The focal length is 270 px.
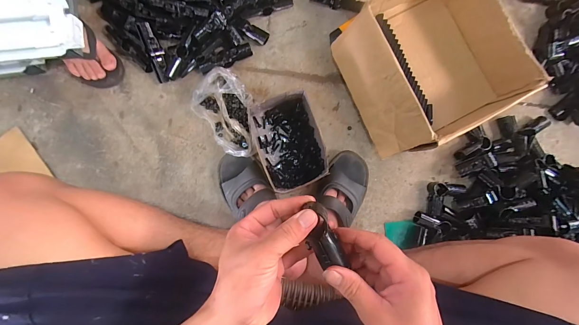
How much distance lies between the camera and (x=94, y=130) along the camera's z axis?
0.655m

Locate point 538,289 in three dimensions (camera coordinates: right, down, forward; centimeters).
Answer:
(30.0, 15.4, 33.0)

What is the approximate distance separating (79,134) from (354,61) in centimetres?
66.9

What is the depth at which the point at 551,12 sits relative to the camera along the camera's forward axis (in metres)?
0.760

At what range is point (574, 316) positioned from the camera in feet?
0.991

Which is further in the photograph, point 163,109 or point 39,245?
point 163,109

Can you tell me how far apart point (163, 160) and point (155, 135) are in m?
0.065

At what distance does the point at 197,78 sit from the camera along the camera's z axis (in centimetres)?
68.1

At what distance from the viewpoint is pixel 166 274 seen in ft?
1.121

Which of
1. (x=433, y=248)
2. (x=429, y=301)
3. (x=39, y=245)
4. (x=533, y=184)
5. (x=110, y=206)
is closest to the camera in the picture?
(x=429, y=301)

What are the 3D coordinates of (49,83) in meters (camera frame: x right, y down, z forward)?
(-0.579, -0.191, 0.659)

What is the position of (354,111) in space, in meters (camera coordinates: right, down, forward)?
(0.163, -0.128, 0.690)

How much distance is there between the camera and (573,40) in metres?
0.718

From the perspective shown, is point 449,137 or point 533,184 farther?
point 533,184

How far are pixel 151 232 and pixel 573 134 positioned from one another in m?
1.041

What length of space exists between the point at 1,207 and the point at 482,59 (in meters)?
0.958

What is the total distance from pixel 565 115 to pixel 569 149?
93 mm

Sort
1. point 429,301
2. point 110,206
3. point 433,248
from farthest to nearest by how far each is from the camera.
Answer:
point 433,248, point 110,206, point 429,301

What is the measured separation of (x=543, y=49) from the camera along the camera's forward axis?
0.728 meters

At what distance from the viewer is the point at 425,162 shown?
2.283 feet

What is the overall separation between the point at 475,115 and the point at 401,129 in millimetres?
200

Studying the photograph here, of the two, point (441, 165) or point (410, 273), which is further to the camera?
point (441, 165)

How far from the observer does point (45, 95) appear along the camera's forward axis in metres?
0.659
